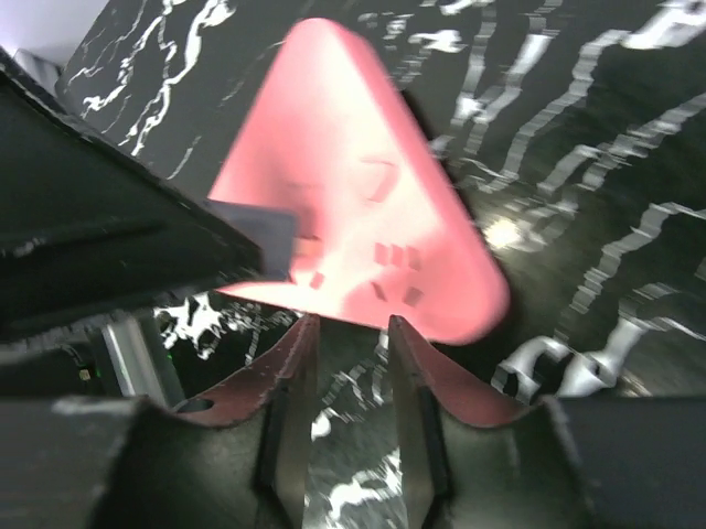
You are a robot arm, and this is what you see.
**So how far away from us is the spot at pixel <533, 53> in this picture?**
approximately 17.2 centimeters

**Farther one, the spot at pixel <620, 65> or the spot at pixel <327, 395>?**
the spot at pixel <327, 395>

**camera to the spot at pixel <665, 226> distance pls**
approximately 14.8 centimeters

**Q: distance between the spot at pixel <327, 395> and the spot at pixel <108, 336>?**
approximately 17.7 centimeters

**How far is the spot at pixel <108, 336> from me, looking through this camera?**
approximately 29.2 centimeters

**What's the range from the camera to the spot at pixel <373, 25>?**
approximately 20.8 centimeters

